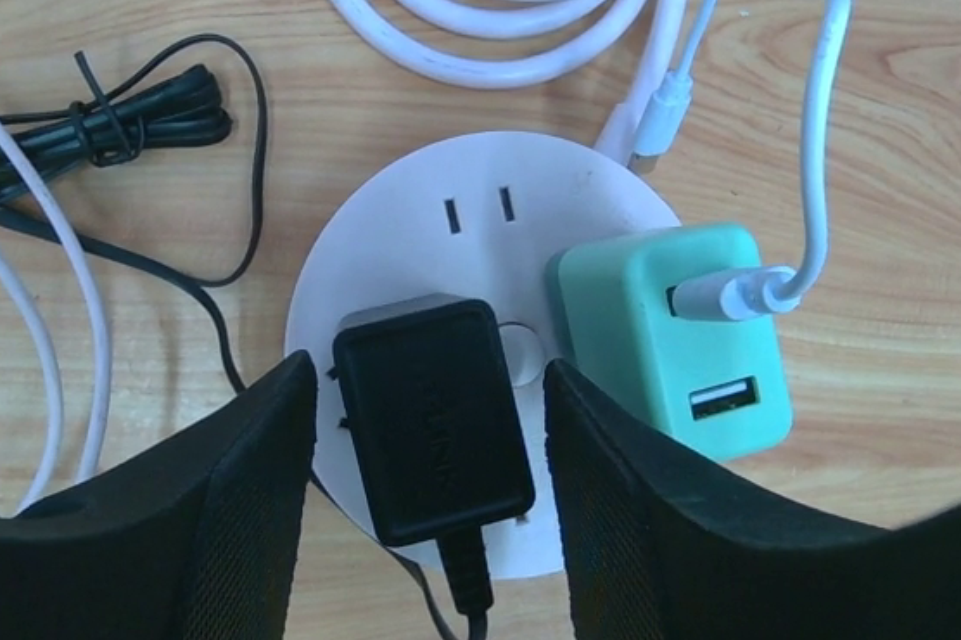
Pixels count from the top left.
Q: with the round white socket at (x=455, y=225) as reference, is the black plug at (x=419, y=348) up or down in the image
a: down b: up
A: a
Q: Moving the green USB charger at (x=688, y=372) toward the black plug at (x=419, y=348): is that a move to the left or to the right in this view?
a: left b: right
A: a
Q: In the picture, would the round white socket at (x=455, y=225) be moved right or left to get to the green USB charger at (x=688, y=372)?
a: left b: right
A: b
Q: Measured from the green USB charger at (x=688, y=372), is the round white socket at (x=455, y=225) up or down in the camera frame?
a: up b: down
A: a
